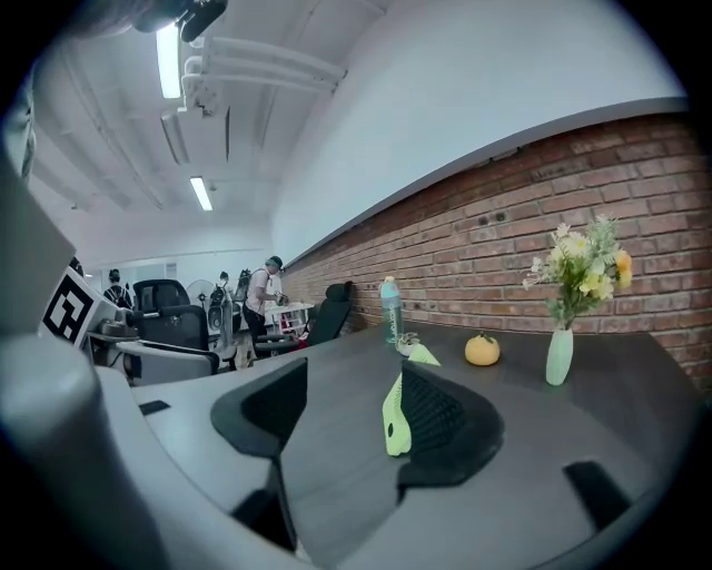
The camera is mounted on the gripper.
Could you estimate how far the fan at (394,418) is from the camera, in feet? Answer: 0.8 feet
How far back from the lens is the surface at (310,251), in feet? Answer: 6.4 feet
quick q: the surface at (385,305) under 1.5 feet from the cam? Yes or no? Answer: No
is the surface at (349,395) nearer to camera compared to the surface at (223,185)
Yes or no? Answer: Yes
